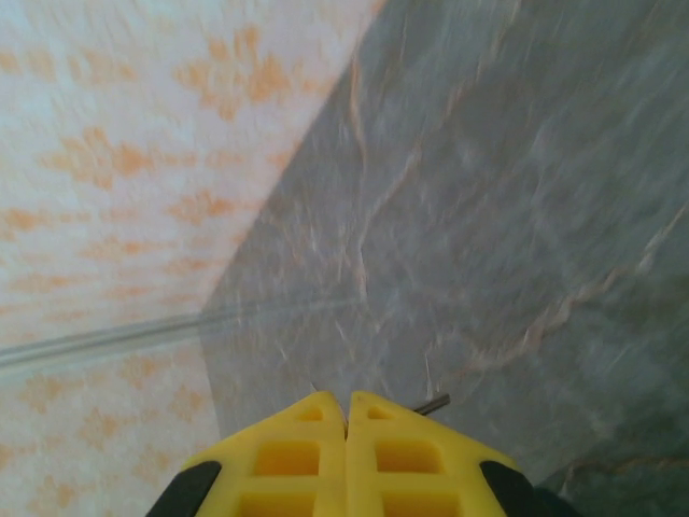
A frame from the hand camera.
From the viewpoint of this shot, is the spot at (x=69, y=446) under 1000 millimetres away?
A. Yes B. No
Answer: A
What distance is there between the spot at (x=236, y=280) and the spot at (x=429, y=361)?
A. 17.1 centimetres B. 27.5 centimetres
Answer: B
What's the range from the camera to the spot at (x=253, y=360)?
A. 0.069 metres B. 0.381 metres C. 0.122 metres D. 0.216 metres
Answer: B
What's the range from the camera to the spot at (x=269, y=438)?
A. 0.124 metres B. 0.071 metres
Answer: B
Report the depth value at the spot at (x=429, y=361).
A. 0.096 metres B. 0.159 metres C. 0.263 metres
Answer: B
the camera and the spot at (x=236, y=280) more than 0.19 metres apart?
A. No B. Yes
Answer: B
